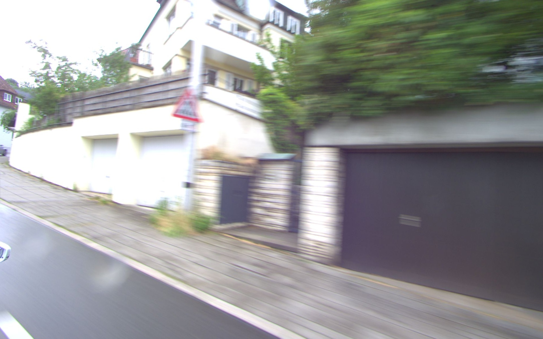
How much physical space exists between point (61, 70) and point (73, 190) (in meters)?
7.32

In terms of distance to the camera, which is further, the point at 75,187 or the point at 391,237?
the point at 75,187

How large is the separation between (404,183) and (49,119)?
51.0 ft

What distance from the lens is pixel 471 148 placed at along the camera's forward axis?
4.33 meters

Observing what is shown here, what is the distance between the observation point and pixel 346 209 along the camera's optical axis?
208 inches

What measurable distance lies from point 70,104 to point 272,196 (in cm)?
969

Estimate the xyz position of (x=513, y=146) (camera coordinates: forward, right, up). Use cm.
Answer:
(399, 344, 42)

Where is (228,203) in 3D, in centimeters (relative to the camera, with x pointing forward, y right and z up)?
(681, -109, -62)

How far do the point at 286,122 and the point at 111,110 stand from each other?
6088 millimetres

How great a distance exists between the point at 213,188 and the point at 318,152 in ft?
8.71

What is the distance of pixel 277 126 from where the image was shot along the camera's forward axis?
9.64m

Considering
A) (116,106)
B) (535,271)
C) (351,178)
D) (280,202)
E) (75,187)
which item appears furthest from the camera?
(75,187)

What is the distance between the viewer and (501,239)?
4069 mm

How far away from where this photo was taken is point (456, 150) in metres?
4.44

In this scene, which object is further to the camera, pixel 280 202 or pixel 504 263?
pixel 280 202

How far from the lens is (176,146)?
8047mm

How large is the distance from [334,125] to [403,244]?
2.30 meters

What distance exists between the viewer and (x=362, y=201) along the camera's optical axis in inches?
203

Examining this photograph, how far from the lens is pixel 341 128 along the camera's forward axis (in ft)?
16.4

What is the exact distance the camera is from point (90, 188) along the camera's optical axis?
10.5 metres

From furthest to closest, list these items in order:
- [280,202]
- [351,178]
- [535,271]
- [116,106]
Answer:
[116,106] → [280,202] → [351,178] → [535,271]

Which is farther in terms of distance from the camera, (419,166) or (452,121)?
(419,166)

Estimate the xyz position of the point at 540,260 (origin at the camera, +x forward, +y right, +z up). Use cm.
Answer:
(383, 368, -110)
